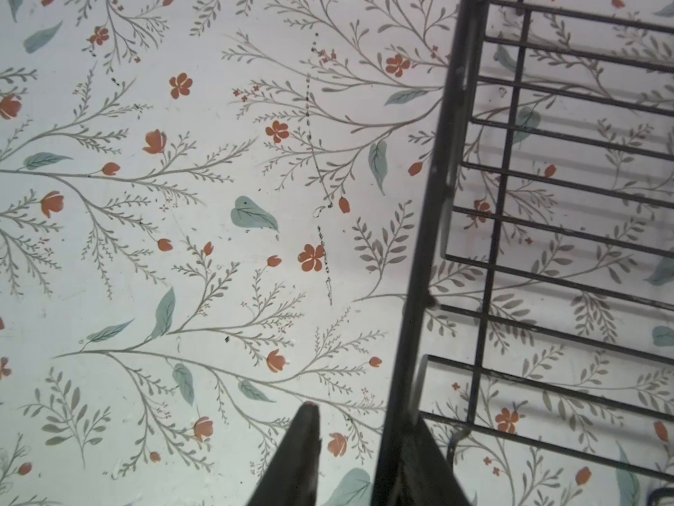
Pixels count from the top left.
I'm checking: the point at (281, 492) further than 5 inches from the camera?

no

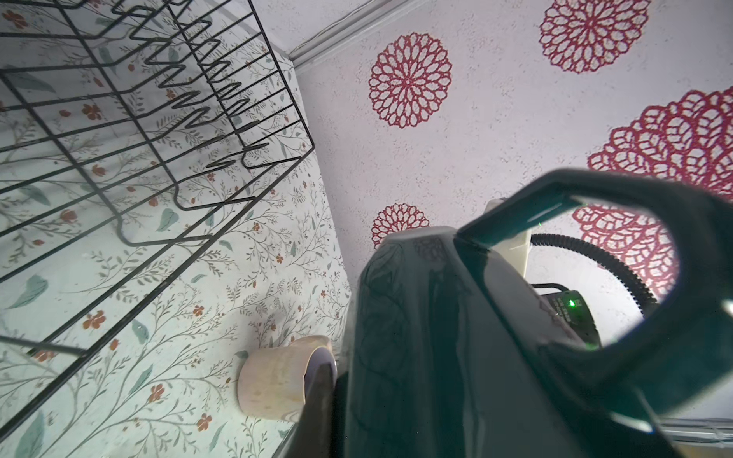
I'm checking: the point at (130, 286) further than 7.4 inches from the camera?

yes

